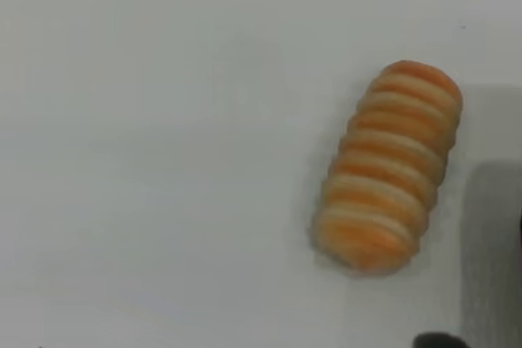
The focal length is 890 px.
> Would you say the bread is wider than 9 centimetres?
no
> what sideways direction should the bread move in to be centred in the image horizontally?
left
